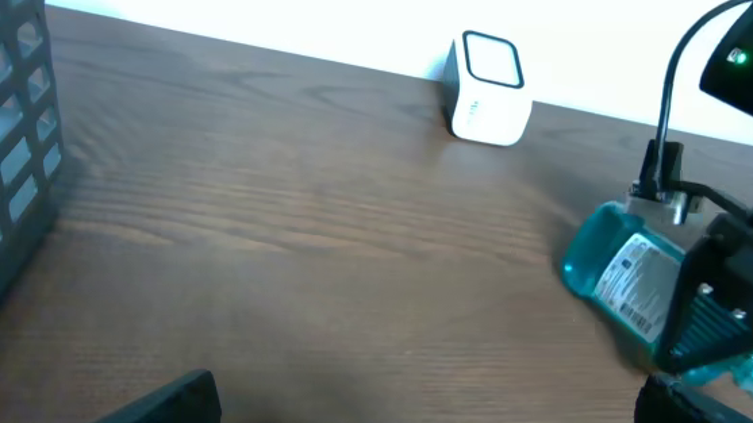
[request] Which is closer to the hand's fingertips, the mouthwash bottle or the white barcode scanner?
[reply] The mouthwash bottle
